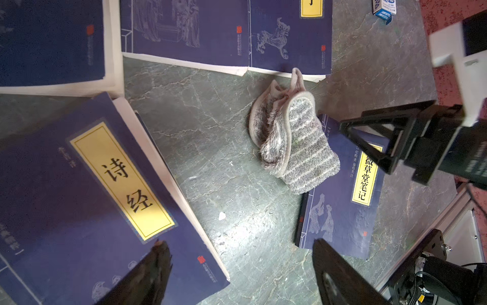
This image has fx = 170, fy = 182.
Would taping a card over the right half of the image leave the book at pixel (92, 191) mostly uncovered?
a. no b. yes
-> b
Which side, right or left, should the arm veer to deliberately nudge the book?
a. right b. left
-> b
